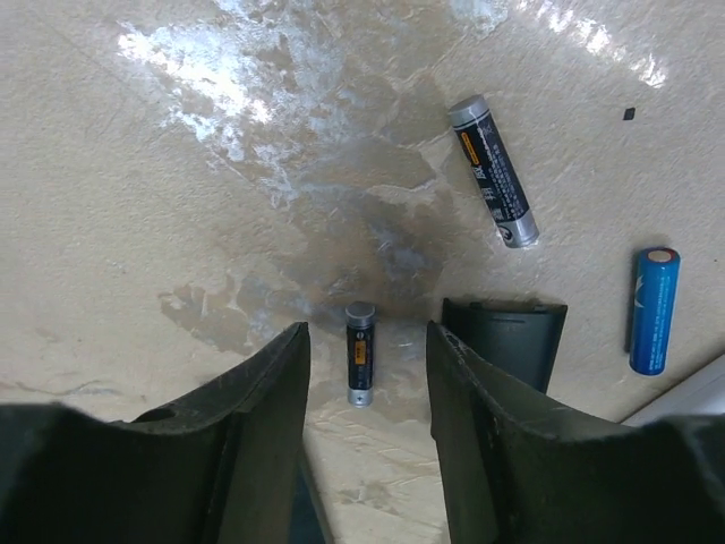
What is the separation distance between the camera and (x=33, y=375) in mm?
189

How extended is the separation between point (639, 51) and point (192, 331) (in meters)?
0.162

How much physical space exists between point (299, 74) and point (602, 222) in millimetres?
93

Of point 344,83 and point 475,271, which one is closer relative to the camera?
point 344,83

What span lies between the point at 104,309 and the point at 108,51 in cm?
9.2

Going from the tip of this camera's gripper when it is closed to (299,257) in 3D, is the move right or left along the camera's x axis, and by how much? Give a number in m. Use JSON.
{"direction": "left", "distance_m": 0.022}

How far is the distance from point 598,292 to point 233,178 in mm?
118

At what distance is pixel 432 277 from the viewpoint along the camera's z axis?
5.63 inches

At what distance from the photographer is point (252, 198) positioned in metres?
0.135

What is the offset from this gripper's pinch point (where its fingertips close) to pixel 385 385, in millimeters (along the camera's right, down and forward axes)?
(7, 23, 22)

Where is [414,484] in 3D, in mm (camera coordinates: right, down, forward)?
(19, 94, 203)

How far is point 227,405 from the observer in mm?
80

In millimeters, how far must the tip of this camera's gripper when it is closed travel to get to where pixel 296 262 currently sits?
33

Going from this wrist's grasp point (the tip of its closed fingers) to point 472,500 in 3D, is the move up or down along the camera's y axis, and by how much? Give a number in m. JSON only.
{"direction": "down", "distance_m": 0.023}

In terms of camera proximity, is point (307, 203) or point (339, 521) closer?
point (307, 203)

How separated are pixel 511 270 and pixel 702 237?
5.4 centimetres

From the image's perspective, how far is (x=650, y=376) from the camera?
155 mm

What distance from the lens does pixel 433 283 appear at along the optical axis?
5.69 inches

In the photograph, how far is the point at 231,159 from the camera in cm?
12.9

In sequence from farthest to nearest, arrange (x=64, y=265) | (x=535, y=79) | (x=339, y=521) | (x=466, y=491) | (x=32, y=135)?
(x=339, y=521) > (x=64, y=265) > (x=32, y=135) > (x=535, y=79) > (x=466, y=491)

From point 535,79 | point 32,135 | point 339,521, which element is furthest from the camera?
point 339,521

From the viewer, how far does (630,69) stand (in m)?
0.106

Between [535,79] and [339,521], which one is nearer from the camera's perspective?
[535,79]

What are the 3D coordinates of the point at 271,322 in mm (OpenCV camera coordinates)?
(-36, 16, 160)

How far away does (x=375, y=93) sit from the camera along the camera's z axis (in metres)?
0.115

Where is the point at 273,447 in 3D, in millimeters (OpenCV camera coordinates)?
(-21, 36, 95)

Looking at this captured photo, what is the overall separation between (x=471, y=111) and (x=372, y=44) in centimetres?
3.0
